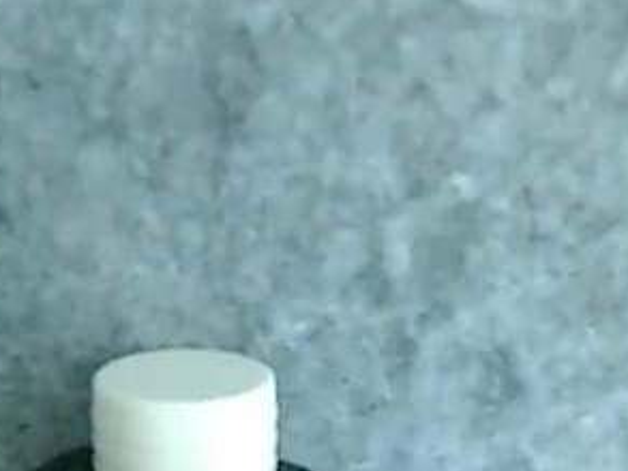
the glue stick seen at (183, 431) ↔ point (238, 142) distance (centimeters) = 3
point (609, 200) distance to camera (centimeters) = 11
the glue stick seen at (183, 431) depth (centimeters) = 10
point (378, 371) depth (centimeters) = 11
